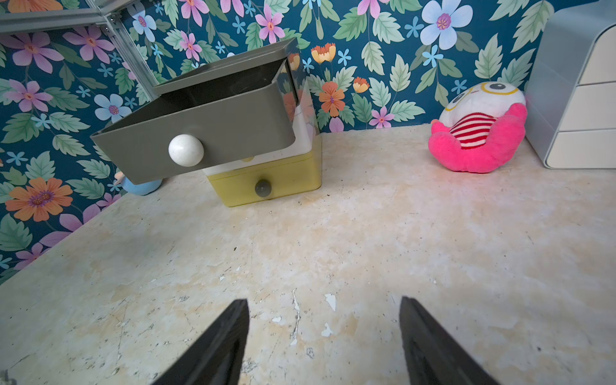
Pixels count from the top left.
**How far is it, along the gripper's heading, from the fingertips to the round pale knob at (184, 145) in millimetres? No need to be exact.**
134 millimetres

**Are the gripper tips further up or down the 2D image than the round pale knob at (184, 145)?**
down

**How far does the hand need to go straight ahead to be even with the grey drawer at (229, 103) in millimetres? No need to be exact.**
144 millimetres

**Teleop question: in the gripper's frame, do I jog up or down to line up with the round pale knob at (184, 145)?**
up

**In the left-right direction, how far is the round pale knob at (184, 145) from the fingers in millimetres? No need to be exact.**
left: 127 millimetres

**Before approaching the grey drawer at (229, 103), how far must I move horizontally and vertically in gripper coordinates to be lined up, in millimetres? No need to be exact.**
left: 82 millimetres, up: 64 millimetres

